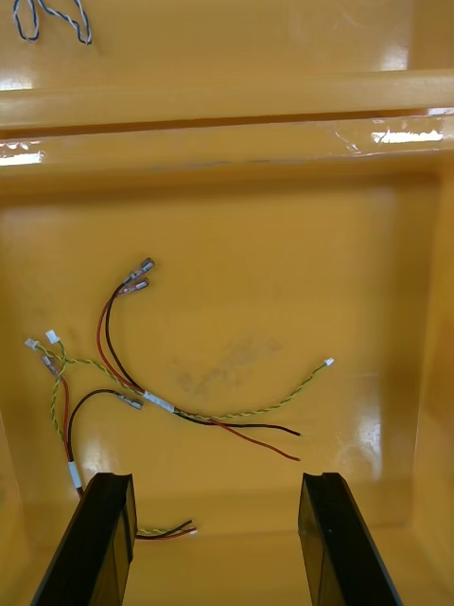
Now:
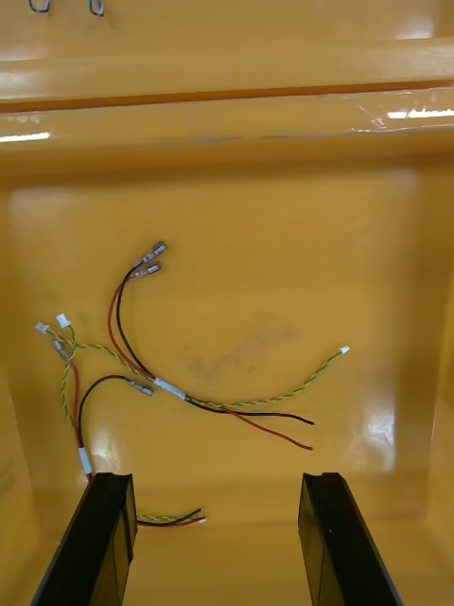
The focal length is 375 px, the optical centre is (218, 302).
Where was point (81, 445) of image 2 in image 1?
[71, 459]
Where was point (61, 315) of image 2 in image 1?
[51, 331]
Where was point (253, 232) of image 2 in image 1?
[239, 248]
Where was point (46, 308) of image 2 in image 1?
[36, 324]
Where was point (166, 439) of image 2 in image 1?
[156, 452]
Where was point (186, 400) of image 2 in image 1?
[175, 412]
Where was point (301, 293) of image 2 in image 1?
[286, 307]
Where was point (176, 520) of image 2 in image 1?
[166, 532]
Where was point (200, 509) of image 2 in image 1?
[191, 521]
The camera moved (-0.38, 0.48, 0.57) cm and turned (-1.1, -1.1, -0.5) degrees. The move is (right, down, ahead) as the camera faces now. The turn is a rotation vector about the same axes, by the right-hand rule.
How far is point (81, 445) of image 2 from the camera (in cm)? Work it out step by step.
Match in image 1: (71, 459)
Lens distortion: small
Without the rotation = (71, 459) rotated by (1.1, 1.1, 0.5) degrees = (79, 448)
Shift in y = 448 - 445 = 3 px, too small to triangulate
Estimated depth ≈ 26.6 cm
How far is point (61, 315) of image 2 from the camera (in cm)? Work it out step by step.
Match in image 1: (51, 331)
Lens distortion: small
Without the rotation = (51, 331) rotated by (1.1, 1.1, 0.5) degrees = (60, 322)
Shift in y = 322 - 315 = 7 px, too small to triangulate
Estimated depth ≈ 23.6 cm
